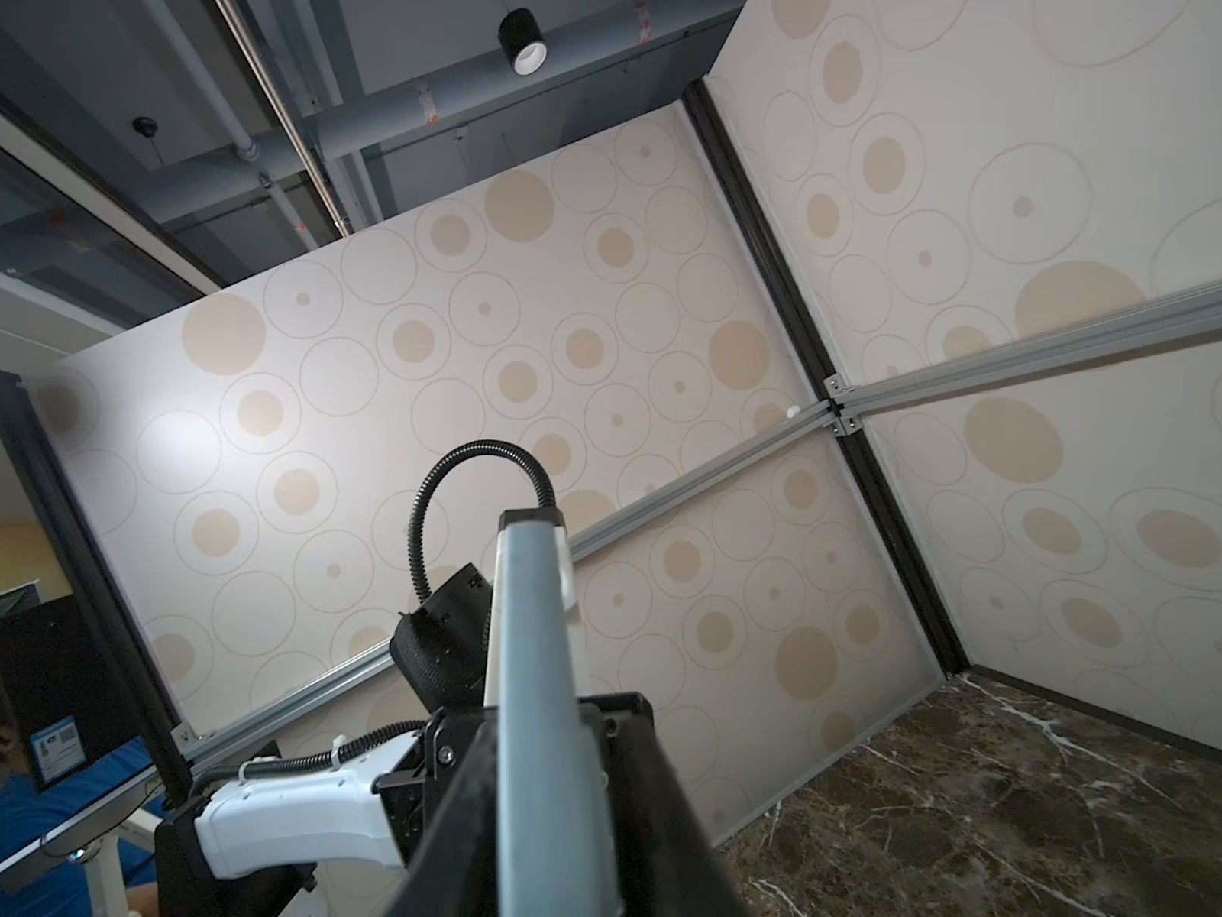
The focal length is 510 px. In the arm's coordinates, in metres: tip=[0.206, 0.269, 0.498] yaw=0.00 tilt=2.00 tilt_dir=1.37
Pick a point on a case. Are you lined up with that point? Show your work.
Case: pixel (530, 635)
Going straight down, the gripper lands at: (560, 746)
Offset right in the image ~ 0.006 m (as if seen from straight overhead; perspective puts the point's pixel left of the landing spot)
Offset up in the image ~ -0.015 m (as if seen from straight overhead; perspective puts the point's pixel above the landing spot)
Image right, in the arm's axes = (cos(yaw), sin(yaw)) = (cos(0.00), sin(0.00)) = (1.000, 0.000)
Image up, in the arm's axes = (-sin(yaw), cos(yaw)) = (0.000, 1.000)
Move = offset right * image right + offset up * image up = 0.006 * (1.000, 0.000) + (-0.015) * (0.000, 1.000) = (0.006, -0.015) m
Goal = tip + move = (0.206, 0.269) + (0.006, -0.015) = (0.212, 0.254) m
Length of the move = sqrt(0.006**2 + (-0.015)**2) = 0.016 m
Lined up (within 0.02 m)? 0.016 < 0.02, so yes
